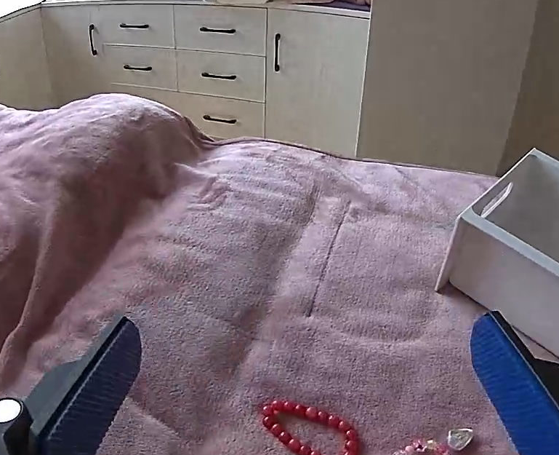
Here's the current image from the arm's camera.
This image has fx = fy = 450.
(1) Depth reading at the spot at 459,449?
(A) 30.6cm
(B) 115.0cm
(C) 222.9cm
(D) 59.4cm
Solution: (A)
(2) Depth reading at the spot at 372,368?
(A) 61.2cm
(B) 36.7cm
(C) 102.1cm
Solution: (B)
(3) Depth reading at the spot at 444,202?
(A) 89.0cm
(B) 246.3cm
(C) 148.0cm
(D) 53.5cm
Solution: (D)
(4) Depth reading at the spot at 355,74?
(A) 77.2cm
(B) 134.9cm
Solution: (B)
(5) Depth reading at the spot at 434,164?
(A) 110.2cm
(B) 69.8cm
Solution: (A)
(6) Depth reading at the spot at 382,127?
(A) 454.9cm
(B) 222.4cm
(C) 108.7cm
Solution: (C)
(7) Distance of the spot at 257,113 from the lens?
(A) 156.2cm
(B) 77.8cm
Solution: (A)
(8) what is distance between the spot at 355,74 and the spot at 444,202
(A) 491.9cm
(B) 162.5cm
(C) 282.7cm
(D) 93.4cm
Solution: (D)
